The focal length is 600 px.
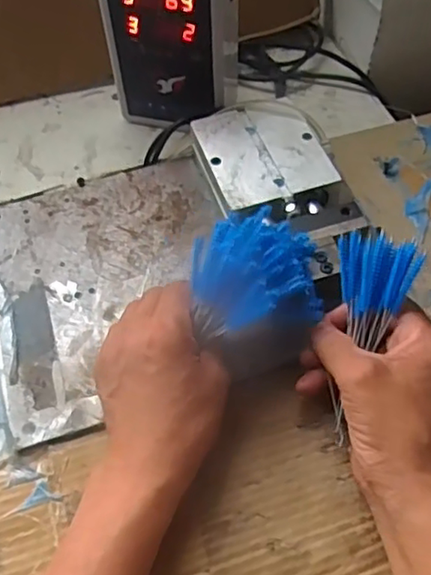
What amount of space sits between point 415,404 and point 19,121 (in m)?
0.481

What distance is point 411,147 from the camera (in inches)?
22.32

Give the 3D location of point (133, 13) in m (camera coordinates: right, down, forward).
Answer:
(-0.069, -0.232, 0.494)

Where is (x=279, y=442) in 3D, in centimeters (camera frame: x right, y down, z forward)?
(4.3, 10.6, 41.8)

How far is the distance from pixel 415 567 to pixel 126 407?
18.6 centimetres

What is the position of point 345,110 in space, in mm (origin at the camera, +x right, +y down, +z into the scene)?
(133, -180, 607)

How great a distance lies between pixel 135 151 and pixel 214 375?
0.935ft

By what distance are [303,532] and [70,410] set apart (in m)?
0.177

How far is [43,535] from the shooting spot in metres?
0.389

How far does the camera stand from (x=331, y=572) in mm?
376

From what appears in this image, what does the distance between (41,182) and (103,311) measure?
170 mm

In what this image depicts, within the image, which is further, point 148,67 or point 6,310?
point 148,67

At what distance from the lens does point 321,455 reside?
0.414 m

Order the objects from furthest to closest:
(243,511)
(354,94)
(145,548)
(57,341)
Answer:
(354,94)
(57,341)
(243,511)
(145,548)

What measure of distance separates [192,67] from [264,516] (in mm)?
373

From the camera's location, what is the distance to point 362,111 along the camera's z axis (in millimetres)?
605

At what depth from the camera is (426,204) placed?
52.6cm

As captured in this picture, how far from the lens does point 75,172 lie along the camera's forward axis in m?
0.567

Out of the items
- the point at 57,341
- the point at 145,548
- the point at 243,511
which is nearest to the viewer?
the point at 145,548

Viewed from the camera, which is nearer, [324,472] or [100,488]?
[100,488]

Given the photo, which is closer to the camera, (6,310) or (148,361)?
(148,361)

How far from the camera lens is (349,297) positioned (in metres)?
0.400

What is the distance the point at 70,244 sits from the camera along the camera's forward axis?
50.6 cm
